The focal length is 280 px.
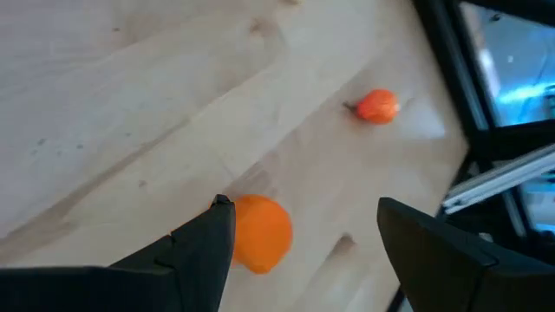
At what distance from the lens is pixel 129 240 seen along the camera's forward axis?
138 mm

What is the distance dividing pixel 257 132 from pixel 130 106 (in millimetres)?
76

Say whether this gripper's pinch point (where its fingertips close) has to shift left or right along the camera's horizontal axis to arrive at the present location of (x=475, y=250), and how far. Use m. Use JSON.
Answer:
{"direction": "right", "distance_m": 0.035}

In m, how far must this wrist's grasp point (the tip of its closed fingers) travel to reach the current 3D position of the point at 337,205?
0.121

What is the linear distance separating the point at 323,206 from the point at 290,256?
0.148 ft

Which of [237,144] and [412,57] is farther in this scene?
[412,57]

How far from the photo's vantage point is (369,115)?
234 mm

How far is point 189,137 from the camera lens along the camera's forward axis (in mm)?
160

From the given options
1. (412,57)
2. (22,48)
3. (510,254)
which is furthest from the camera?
(412,57)

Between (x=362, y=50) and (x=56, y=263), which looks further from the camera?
(x=362, y=50)

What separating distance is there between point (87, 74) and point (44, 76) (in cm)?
1.6

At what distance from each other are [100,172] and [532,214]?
58.1cm

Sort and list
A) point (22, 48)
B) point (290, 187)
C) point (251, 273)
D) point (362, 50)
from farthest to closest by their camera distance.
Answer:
point (362, 50) > point (290, 187) > point (251, 273) > point (22, 48)

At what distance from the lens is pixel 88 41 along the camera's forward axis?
0.440 ft

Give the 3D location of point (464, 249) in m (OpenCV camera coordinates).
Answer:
(0.044, 0.021, 0.065)

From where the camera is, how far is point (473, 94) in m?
0.355

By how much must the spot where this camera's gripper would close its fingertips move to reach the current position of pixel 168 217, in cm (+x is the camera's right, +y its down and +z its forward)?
(-7.0, 1.2, 4.0)

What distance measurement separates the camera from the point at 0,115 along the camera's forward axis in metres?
0.115

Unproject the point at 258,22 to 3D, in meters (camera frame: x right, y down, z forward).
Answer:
(-0.014, -0.094, 0.193)

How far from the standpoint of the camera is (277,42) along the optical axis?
0.201m

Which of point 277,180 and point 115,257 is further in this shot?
point 277,180

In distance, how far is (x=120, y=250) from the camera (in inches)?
5.34

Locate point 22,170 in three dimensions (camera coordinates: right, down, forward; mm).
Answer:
(-109, 5, 117)

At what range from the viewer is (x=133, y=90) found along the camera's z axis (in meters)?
0.145

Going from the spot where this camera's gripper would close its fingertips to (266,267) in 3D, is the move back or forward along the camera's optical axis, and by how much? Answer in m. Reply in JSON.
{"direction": "forward", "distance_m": 0.041}

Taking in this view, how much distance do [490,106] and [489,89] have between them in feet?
0.086

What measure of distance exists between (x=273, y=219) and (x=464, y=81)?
1.073 ft
